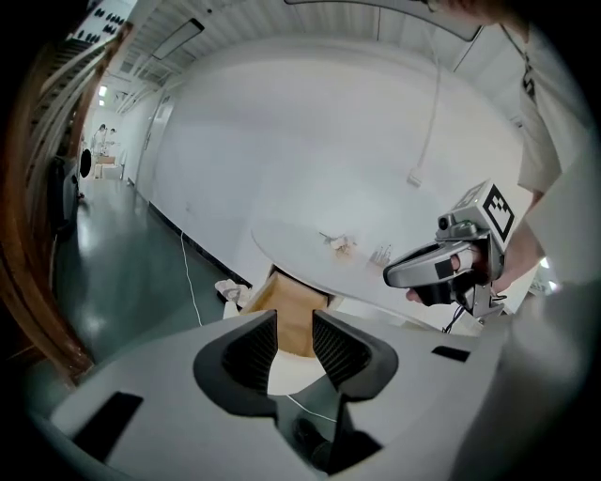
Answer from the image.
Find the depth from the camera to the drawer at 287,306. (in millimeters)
512 mm or so.
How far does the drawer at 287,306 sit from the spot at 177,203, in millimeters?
1803 mm
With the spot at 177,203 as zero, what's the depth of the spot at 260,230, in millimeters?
Approximately -834 mm.
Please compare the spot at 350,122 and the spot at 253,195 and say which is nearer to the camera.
Pretty sure it's the spot at 350,122.
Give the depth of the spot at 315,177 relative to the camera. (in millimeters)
Somewhere near 895 mm.
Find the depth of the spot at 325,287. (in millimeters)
Maybe 336 mm.
